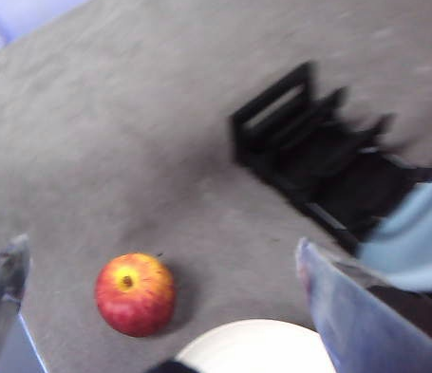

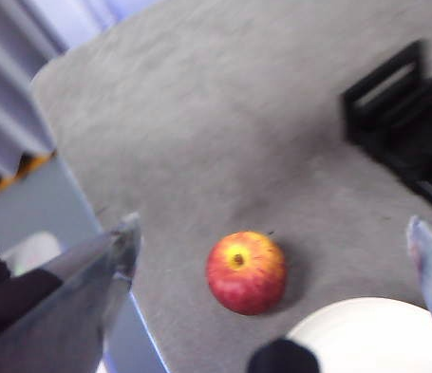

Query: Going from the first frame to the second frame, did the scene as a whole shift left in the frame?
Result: No
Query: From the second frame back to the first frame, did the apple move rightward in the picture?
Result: No
